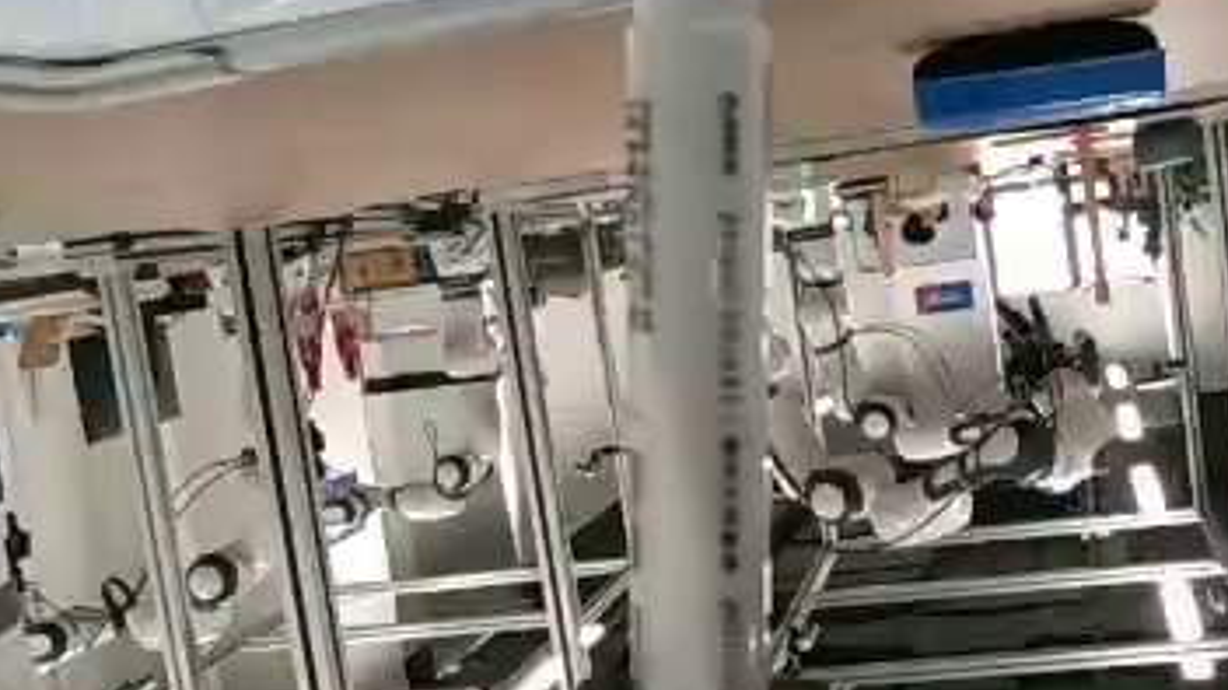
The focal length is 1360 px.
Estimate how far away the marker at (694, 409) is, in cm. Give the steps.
True size ≈ 1.2 cm
Edges: (639, 410), (765, 409)
Apparent size = √((765 - 639)² + (410 - 409)²) = 126 px
Depth = focal length · true size / apparent size = 1360 · 1.2 / 126 = 13.0 cm
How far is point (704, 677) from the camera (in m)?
0.136
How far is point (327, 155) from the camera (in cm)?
68.9
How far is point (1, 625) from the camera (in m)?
0.663
